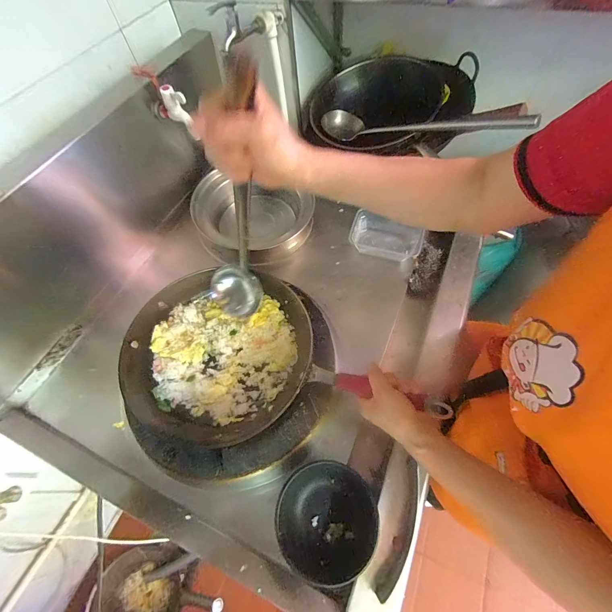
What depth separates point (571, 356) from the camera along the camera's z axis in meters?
0.226

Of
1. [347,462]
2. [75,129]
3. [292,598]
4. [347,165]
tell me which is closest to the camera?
[347,165]

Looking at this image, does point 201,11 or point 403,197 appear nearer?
point 403,197

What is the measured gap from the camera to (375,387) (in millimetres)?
418

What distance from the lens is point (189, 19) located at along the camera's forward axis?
30.23 inches

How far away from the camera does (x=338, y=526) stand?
1.590ft

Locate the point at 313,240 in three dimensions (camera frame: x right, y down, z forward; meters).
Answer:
(0.019, -0.168, 0.772)

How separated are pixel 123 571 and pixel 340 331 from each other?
1.172 m

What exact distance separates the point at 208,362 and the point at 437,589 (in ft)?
3.680

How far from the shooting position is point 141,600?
3.253 ft

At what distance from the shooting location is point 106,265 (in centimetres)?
68.9

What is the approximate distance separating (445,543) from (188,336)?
121.5cm

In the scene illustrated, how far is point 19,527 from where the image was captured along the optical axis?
2.497 feet

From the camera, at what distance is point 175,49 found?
612 millimetres

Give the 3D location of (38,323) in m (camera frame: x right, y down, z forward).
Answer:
(-0.525, 0.034, 0.589)

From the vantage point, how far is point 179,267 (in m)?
0.805

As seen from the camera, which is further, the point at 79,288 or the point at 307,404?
the point at 79,288

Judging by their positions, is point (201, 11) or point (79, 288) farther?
point (201, 11)

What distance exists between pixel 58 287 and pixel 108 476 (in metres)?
0.385

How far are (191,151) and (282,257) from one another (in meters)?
0.372

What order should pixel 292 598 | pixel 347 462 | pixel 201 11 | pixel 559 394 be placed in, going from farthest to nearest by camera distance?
pixel 201 11
pixel 347 462
pixel 292 598
pixel 559 394

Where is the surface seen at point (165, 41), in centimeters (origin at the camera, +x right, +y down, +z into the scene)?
(-33.6, -63.1, 71.7)

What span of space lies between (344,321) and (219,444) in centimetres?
37.6
